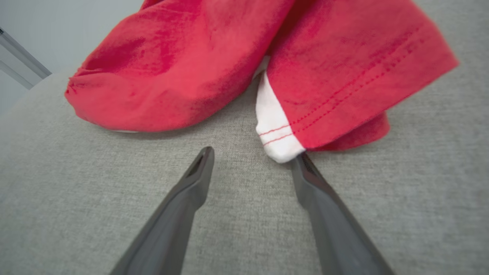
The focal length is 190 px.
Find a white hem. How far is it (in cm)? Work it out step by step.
Position in the image: (277, 134)
Edge pixels: (256, 126), (284, 112)
Span in pixels = sqrt((284 - 256)**2 + (126 - 112)**2) = 31 px
Physical span ~ 1.6 cm
Depth = focal length * physical span / span in pixels = 190 * 1.6 / 31 = 9.8 cm
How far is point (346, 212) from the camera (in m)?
0.07
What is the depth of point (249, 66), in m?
0.10
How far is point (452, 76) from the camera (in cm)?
10.5
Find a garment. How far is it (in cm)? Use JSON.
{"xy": [214, 68], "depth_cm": 11.2}
